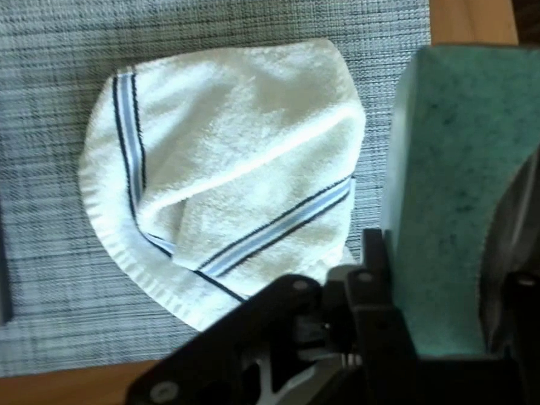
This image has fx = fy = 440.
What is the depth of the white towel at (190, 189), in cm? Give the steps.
Physical span ≈ 21.6 cm
Edge pixels: (93, 227), (364, 122)
Span in the image = √((364 − 93)² + (227 − 122)²) = 291 px
Depth = focal length × physical span / span in the image = 440 × 21.6 / 291 = 32.7 cm
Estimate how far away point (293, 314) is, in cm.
11.0
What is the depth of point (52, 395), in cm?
38.1
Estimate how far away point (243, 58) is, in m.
0.33
